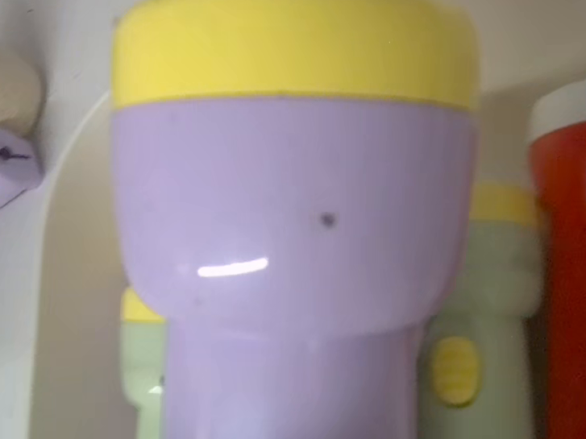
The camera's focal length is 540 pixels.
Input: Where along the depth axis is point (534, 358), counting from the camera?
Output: 157 mm
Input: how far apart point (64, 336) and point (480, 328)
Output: 132 mm
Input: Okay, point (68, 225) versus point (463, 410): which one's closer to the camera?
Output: point (463, 410)
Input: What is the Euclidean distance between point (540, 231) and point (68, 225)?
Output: 152 mm
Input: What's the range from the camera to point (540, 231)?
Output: 154 mm
